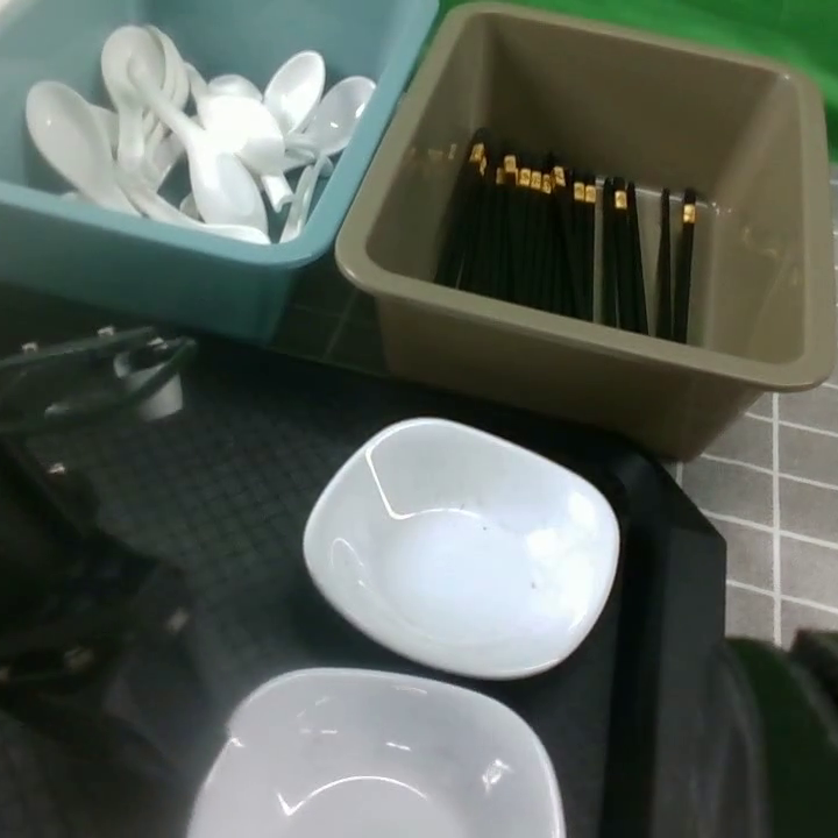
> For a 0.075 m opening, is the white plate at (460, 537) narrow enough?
Nope
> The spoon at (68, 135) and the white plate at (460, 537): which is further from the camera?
The spoon
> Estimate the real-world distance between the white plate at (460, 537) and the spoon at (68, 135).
0.337 m
